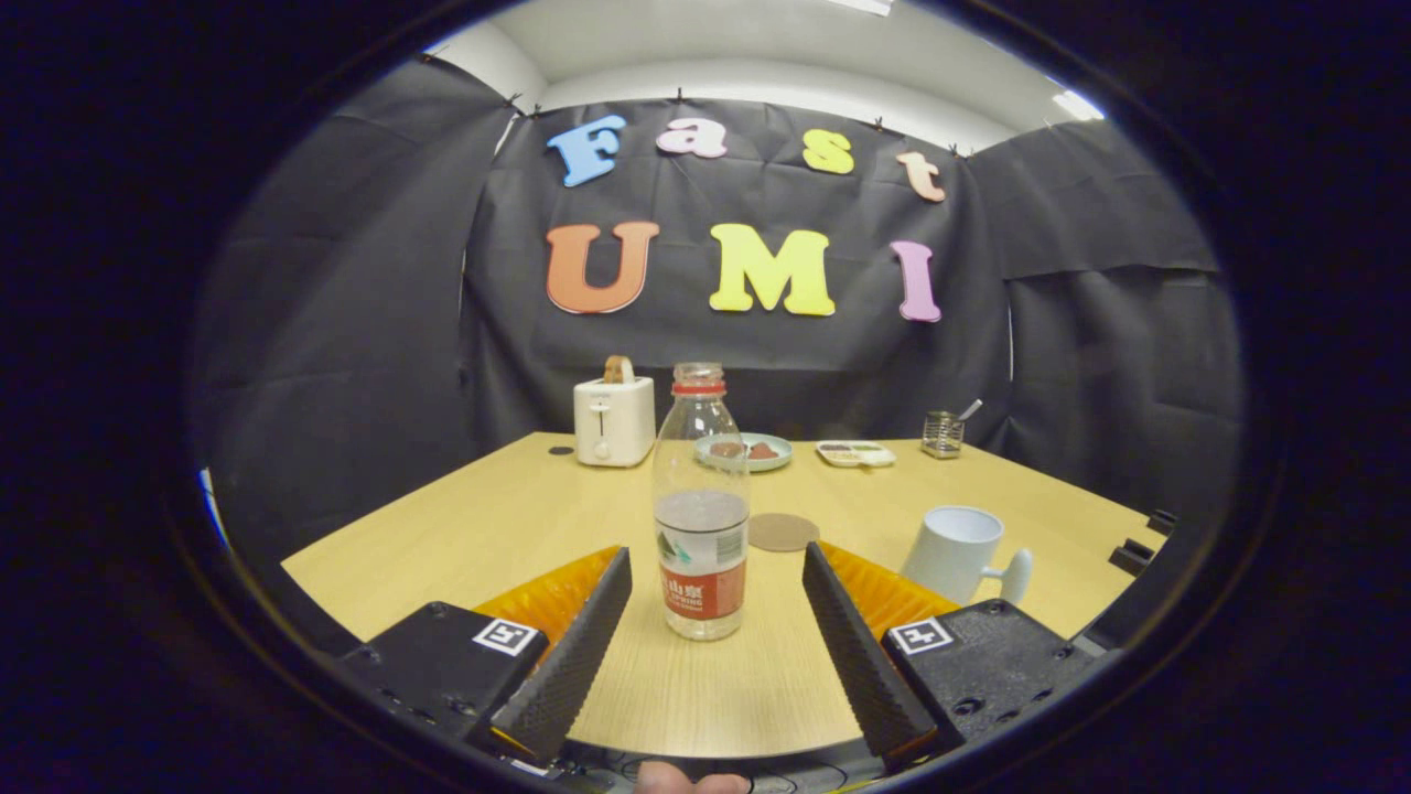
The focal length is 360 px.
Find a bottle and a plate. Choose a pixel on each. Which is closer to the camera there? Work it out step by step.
Bottle: pixel (702, 455), depth ≈ 19.3 cm
Plate: pixel (766, 464), depth ≈ 64.6 cm
Compare the depths: 19.3 < 64.6
Closer to the camera: bottle
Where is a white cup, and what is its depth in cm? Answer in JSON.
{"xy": [957, 542], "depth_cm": 18.8}
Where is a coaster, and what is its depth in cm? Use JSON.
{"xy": [781, 533], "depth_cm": 40.4}
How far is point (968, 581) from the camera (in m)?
0.178
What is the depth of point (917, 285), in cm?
92.0
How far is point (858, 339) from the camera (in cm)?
93.2
